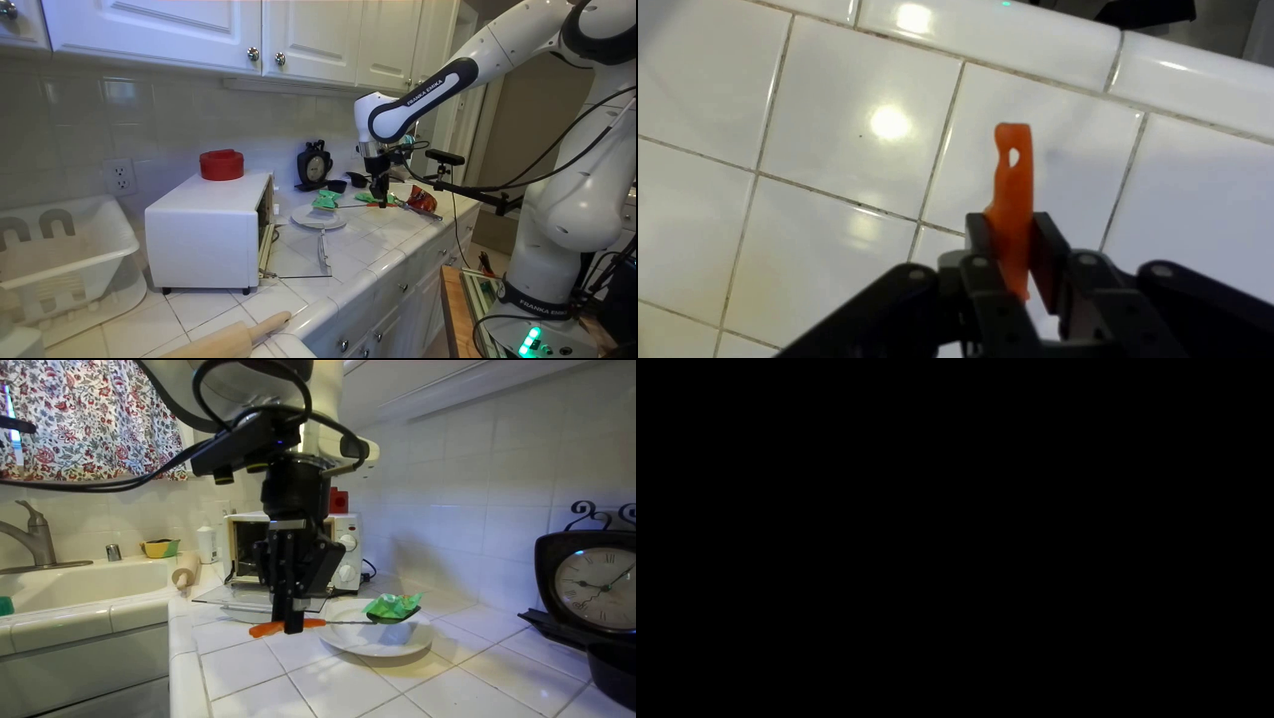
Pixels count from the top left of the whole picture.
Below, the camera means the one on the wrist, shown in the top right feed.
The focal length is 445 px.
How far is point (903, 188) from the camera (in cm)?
28.0
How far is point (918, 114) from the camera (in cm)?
27.5
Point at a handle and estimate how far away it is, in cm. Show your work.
Pixel: (1015, 180)
Edge pixels: (985, 210), (1032, 212)
Size in pixels = √((1032 − 985)² + (212 − 210)²) = 47 px
True size ≈ 1.7 cm
Depth = focal length × true size ÷ size in pixels = 445 × 1.7 ÷ 47 = 16.1 cm
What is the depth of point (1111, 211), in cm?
26.7
